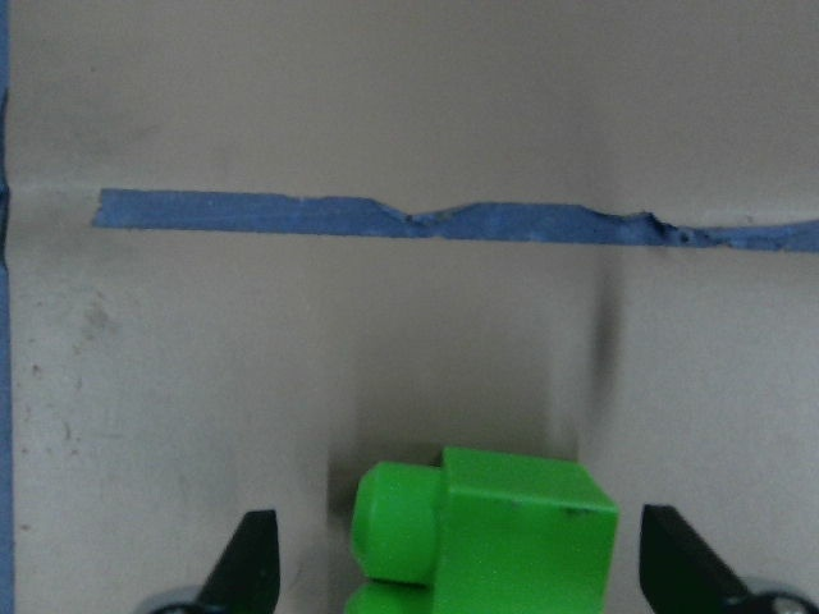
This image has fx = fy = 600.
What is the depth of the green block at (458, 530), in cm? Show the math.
Real span ≈ 6.0 cm
Endpoints: (352, 530), (614, 530)
Span in the image = 614 − 352 = 262 px
Distance = focal length × real span / span in the image = 600 × 6.0 / 262 = 13.7 cm
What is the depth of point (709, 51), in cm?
15.5
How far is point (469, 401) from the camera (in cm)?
16.2
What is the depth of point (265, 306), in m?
0.159
